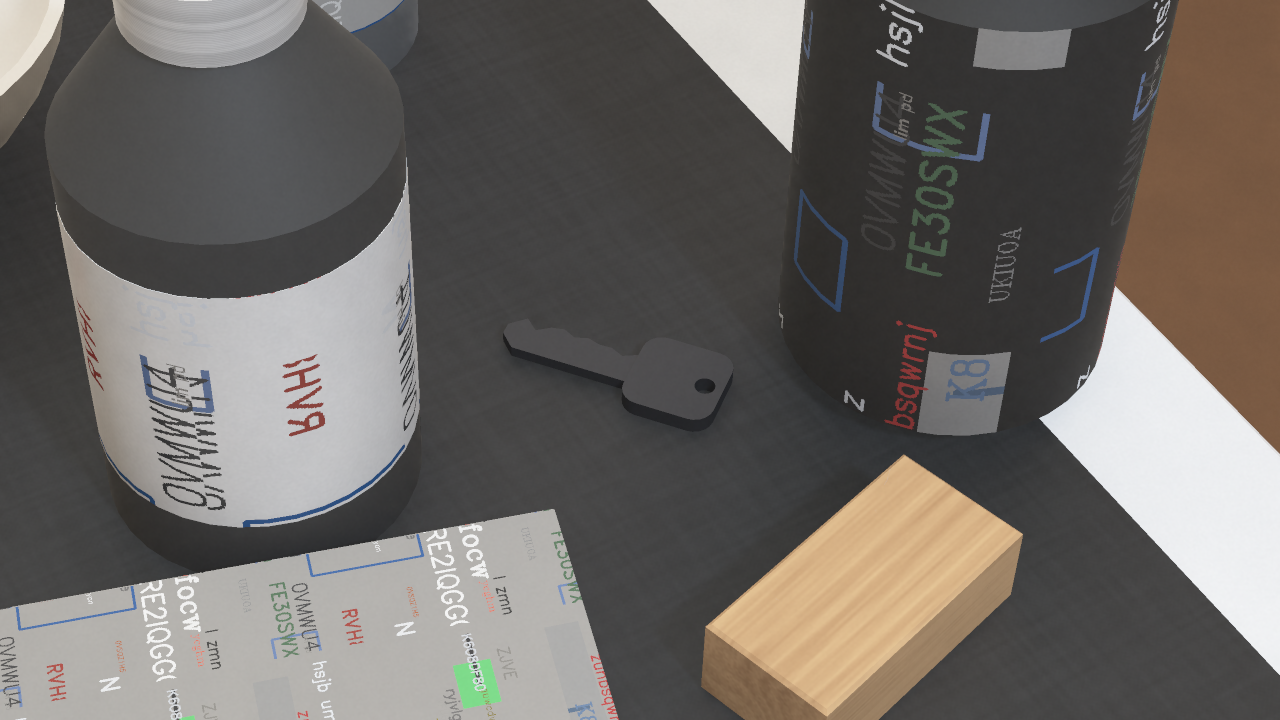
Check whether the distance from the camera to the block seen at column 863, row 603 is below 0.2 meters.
no
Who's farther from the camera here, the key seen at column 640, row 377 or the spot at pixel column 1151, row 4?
key seen at column 640, row 377
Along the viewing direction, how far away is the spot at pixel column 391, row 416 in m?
0.459
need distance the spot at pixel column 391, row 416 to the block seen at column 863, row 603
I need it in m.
0.089
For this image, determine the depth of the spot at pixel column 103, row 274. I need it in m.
0.422
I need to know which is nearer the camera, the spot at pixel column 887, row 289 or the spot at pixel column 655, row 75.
spot at pixel column 887, row 289
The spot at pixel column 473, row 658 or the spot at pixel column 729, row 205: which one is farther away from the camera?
spot at pixel column 729, row 205
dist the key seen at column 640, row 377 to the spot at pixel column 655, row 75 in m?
0.093
